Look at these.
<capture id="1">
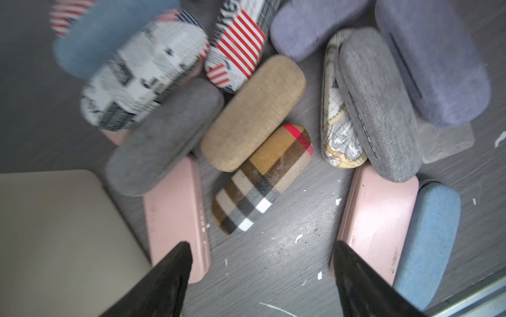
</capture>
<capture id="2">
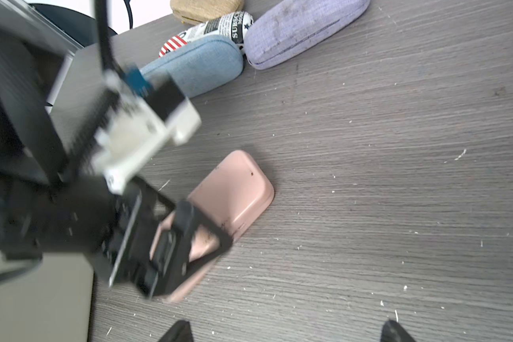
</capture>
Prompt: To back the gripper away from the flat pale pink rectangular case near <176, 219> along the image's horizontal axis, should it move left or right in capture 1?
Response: right

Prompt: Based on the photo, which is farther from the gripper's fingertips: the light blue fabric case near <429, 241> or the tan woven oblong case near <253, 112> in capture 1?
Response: the light blue fabric case

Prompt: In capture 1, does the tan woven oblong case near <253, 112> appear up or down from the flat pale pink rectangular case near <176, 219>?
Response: up

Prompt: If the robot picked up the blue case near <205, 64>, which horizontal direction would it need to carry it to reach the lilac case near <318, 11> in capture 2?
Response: right

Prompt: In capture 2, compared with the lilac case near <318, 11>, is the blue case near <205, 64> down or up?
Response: down

